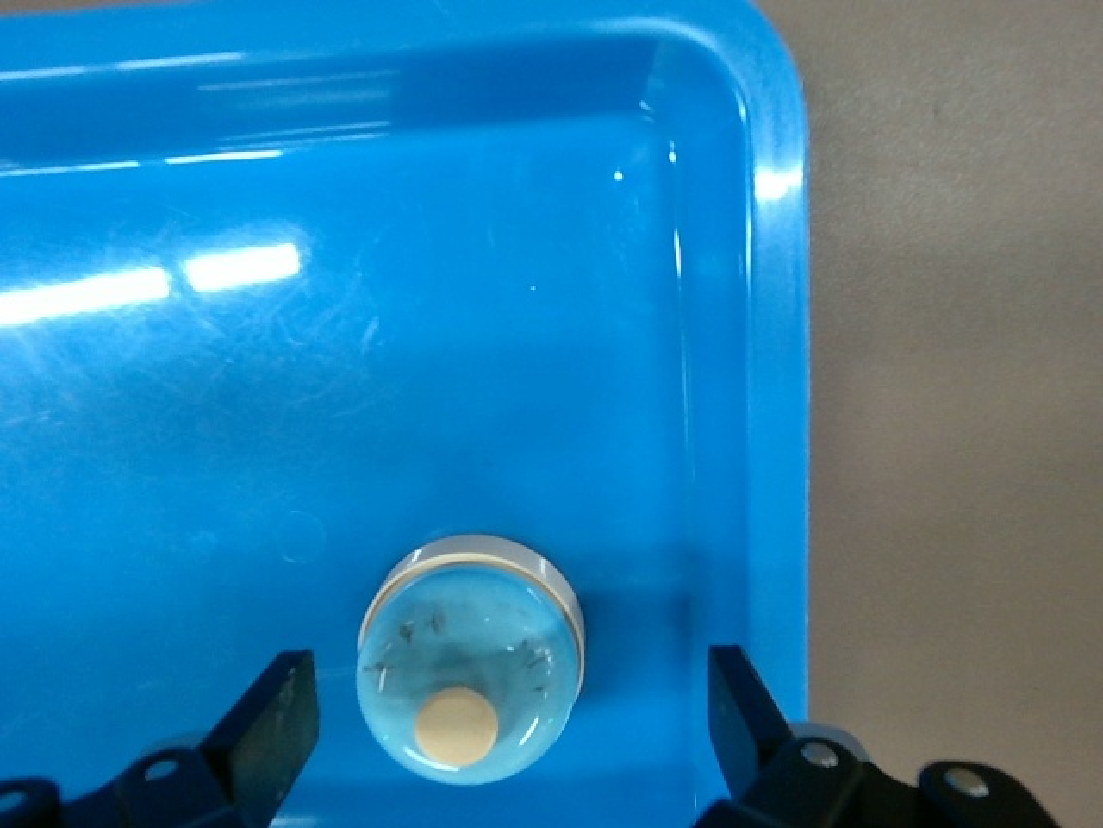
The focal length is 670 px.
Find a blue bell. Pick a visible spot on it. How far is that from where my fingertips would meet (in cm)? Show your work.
Where the fingertips would meet: pixel (511, 659), depth ≈ 16.4 cm
Blue bell: pixel (471, 654), depth ≈ 16.2 cm
Forward = object depth − fingertip depth = 16.2 − 16.4 = -0.2 cm
Right of the fingertips ≈ -1.0 cm
Down from the fingertips ≈ -0.2 cm
Straight-line distance = √(forward² + right² + down²) = √((-0.2)² + (-1.0)² + (-0.2)²) = 1.0 cm
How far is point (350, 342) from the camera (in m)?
0.183
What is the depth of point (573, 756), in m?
0.205
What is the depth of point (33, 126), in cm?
16.3
